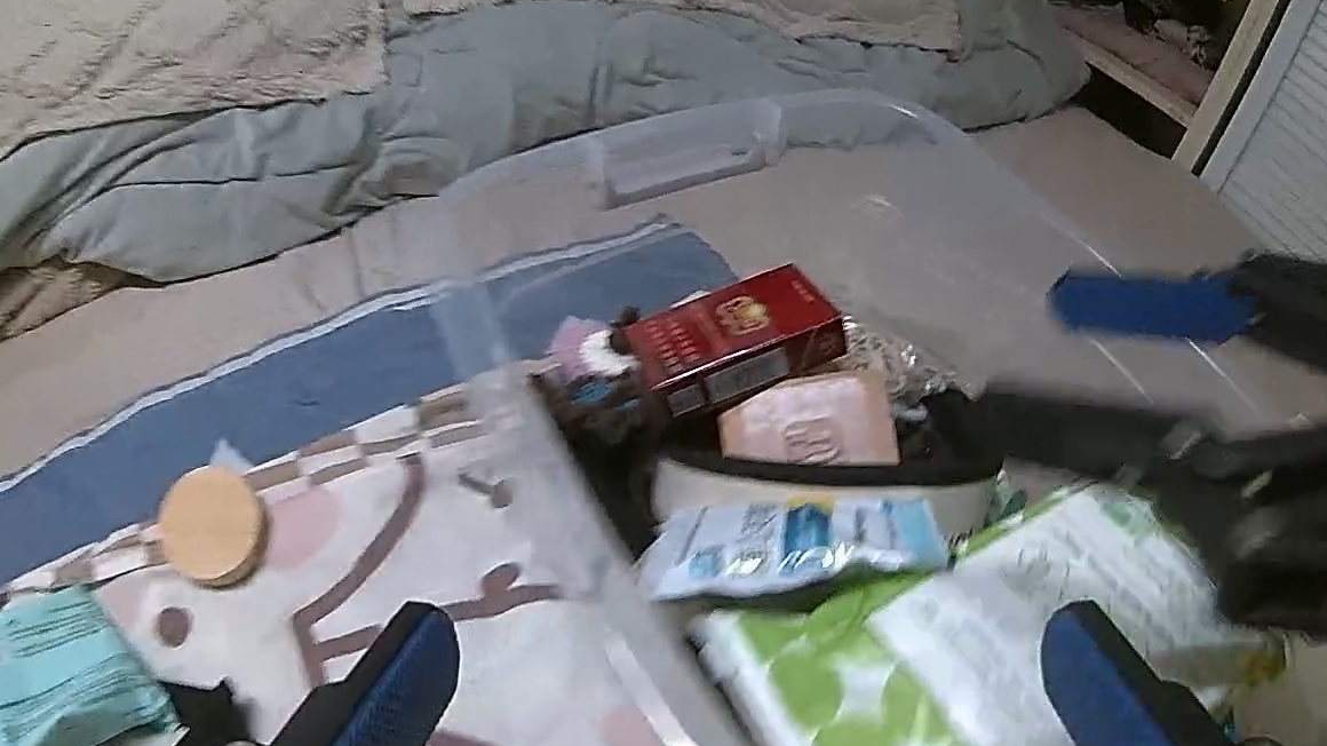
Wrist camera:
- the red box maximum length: 9 centimeters
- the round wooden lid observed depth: 30 centimeters
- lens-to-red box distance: 30 centimeters
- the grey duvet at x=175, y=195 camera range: 42 centimeters
